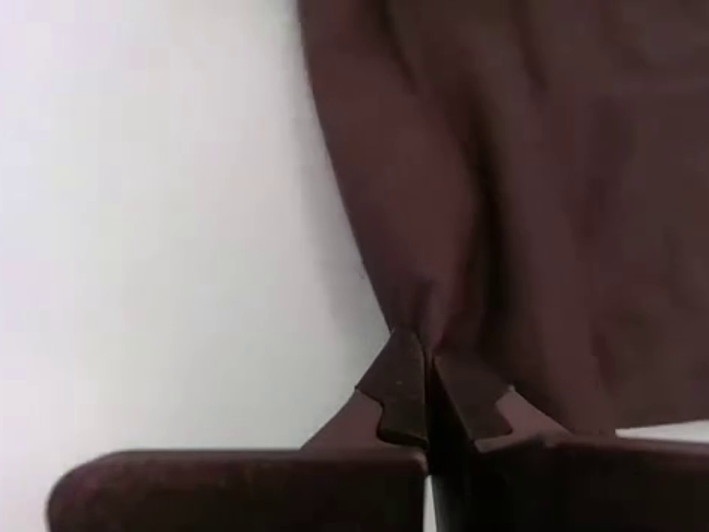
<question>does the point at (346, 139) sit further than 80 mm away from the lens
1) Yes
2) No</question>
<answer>1</answer>
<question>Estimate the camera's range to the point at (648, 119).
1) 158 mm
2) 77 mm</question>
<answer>1</answer>
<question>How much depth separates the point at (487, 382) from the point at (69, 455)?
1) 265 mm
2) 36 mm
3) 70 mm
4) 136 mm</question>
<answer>3</answer>
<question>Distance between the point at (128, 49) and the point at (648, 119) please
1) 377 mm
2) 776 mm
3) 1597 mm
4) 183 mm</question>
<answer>4</answer>
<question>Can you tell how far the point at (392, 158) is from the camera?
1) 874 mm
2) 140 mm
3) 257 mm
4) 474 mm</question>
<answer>2</answer>
